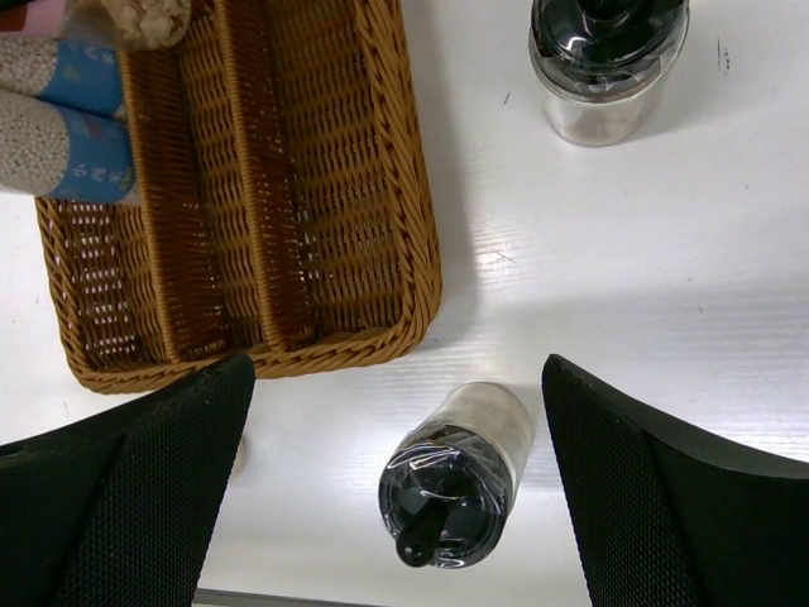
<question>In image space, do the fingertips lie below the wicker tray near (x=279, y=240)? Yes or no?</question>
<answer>Yes</answer>
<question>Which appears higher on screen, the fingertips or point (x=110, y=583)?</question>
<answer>The fingertips</answer>
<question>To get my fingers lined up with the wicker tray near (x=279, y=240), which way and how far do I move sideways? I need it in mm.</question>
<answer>Left: 84 millimeters</answer>
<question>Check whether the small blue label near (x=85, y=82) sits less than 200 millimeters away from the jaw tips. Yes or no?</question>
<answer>No</answer>
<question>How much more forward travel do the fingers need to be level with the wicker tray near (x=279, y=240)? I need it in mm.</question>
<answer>157 millimeters</answer>
